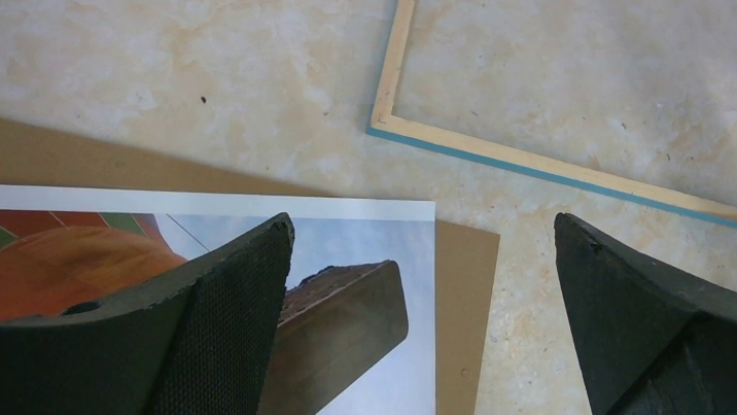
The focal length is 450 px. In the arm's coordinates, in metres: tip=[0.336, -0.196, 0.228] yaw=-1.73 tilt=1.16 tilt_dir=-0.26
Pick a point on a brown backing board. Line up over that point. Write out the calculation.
Brown backing board: at (30, 154)
Going straight down, the gripper lands at: (360, 265)
Error right in the picture ≈ -0.230 m
Error up in the picture ≈ 0.067 m
Picture right, in the arm's axes = (cos(yaw), sin(yaw)) = (cos(-1.73), sin(-1.73)) = (-0.159, -0.987)
Picture up, in the arm's axes = (-sin(yaw), cos(yaw)) = (0.987, -0.159)
Move = error right × picture right + error up × picture up = -0.230 × (-0.159, -0.987) + 0.067 × (0.987, -0.159) = (0.103, 0.216) m
Goal = tip + move = (0.336, -0.196) + (0.103, 0.216) = (0.439, 0.020) m
Length of the move = √(0.103² + 0.216²) = 0.239 m
Lined up before the move (within 0.02 m)? 0.239 ≥ 0.02, so no
